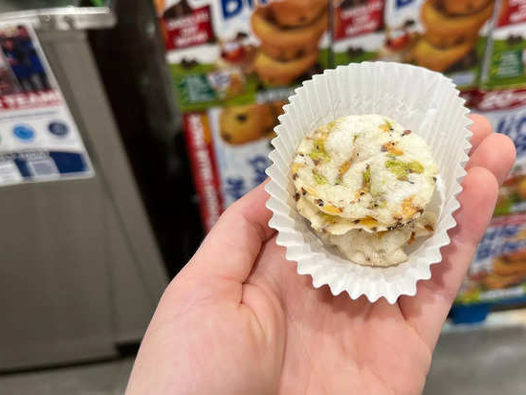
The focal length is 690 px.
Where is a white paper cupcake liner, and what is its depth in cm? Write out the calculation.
Position in the image: (393, 102)
Edge pixels: (334, 294), (401, 64)
Size in pixels = sqrt((401 - 334)**2 + (294 - 64)**2) = 240 px
Real size ~ 7.1 cm
Depth = focal length * real size / size in pixels = 690 * 7.1 / 240 = 20.4 cm
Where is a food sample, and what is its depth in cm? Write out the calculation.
Position in the image: (365, 187)
Edge pixels: (327, 124), (405, 258)
Size in pixels = sqrt((405 - 327)**2 + (258 - 124)**2) = 155 px
Real size ~ 4.3 cm
Depth = focal length * real size / size in pixels = 690 * 4.3 / 155 = 19.1 cm
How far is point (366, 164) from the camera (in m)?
0.196
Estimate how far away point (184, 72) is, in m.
0.217
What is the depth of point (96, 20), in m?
0.203
